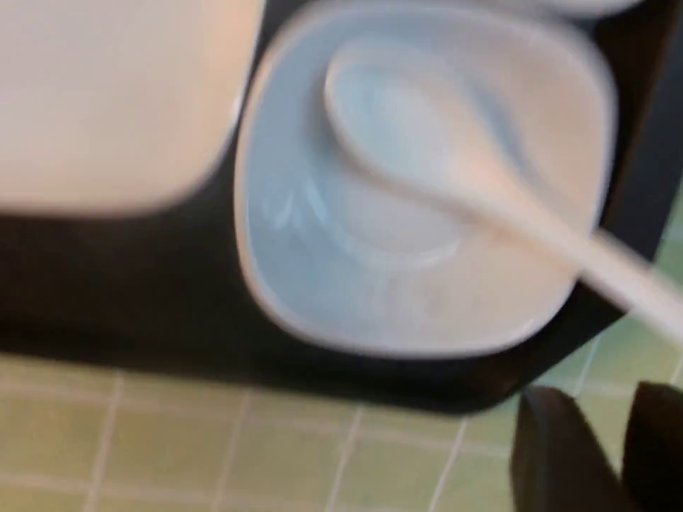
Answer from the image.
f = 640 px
Prompt: Which is closer to the camera if you compare pixel (467,222) and the plate at (60,92)?
Response: the plate at (60,92)

Prompt: the spoon dish at (337,285) further than 30 centimetres from cam
Response: no

Prompt: Need depth of pixel (519,270) from the camera. (Unit: cm) Write numbers in words.
Response: twenty-three centimetres

Prompt: How far does the camera sit from pixel (329,85) in cm? Write numbers in words.
Response: twenty-two centimetres

Prompt: Say the depth of pixel (139,109). (Unit: cm) Write numbers in words.
Response: twenty-one centimetres

Prompt: Pixel (319,33) nearer to the lens than pixel (359,479)?
Response: yes

Prompt: Tell me the distance from the viewpoint to pixel (128,129). (Unit: cm) Write numbers in words.
Response: twenty-one centimetres

